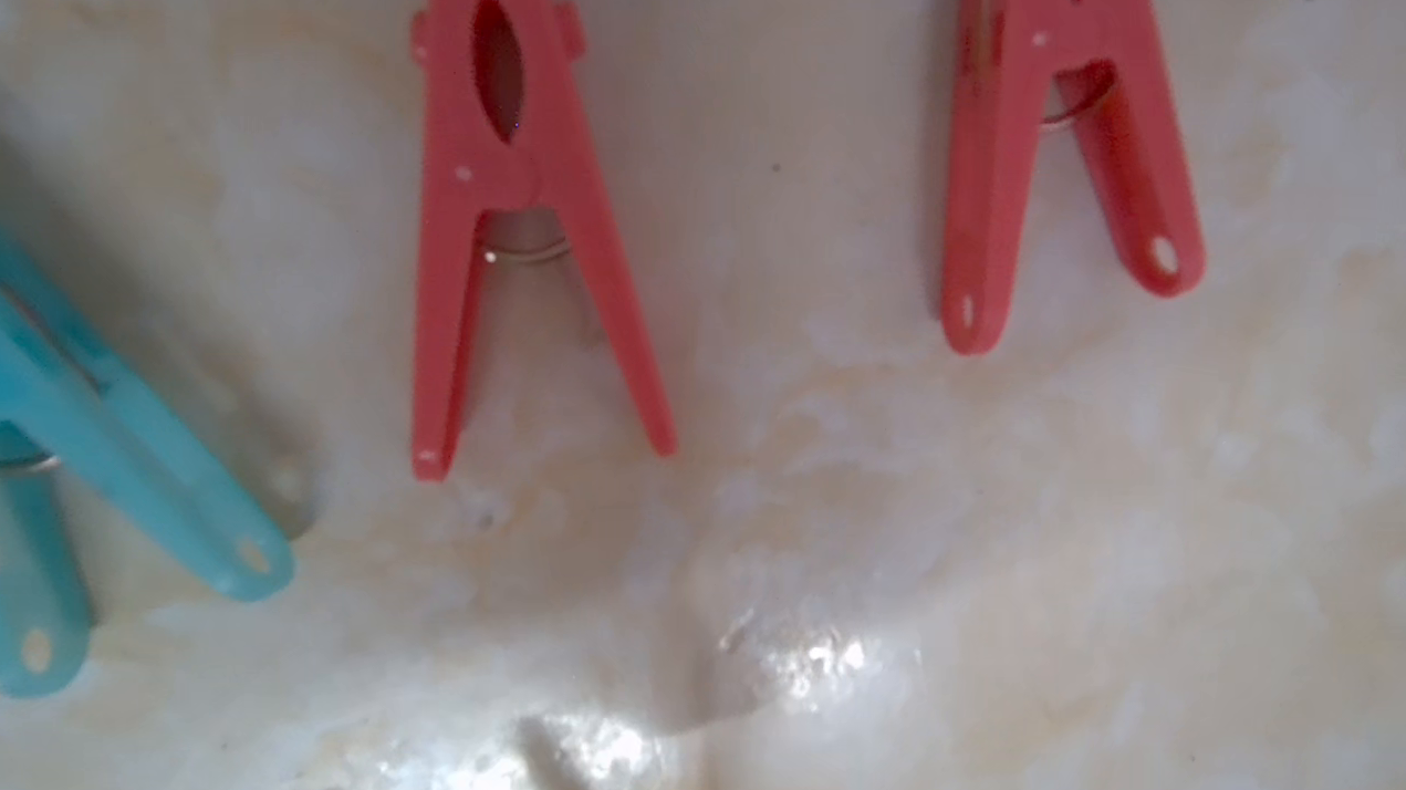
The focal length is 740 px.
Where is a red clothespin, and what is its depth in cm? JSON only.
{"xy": [1054, 21], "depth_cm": 7.8}
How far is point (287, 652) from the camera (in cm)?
9.7
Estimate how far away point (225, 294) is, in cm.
8.4
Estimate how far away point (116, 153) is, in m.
0.08
